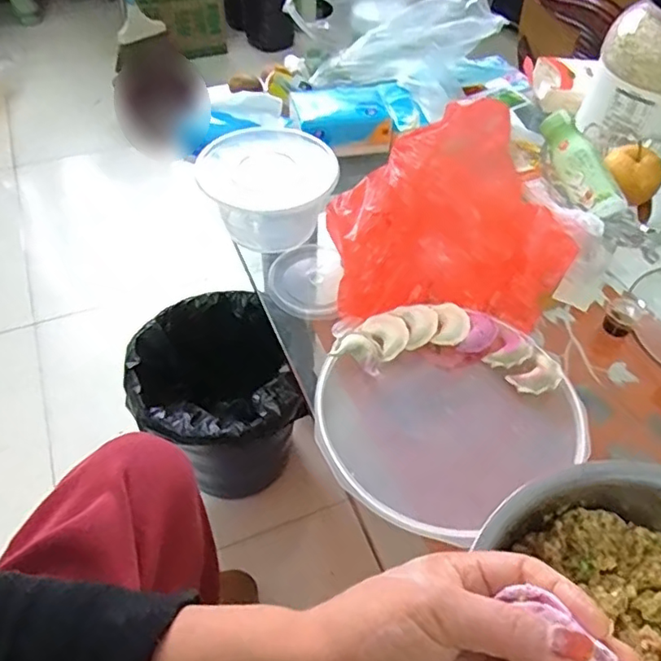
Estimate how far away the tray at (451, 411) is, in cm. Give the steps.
Endpoints: (313, 425), (588, 425)
Real size ≈ 28.1 cm
Size in pixels = 588 − 313 = 275 px
Focal length ≈ 570 px
Distance = focal length × real size / size in pixels = 570 × 28.1 / 275 = 58.2 cm
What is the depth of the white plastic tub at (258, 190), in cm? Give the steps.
Endpoints: (195, 178), (339, 178)
Real size ≈ 18.9 cm
Size in pixels = 339 − 195 = 144 px
Distance = focal length × real size / size in pixels = 570 × 18.9 / 144 = 74.8 cm
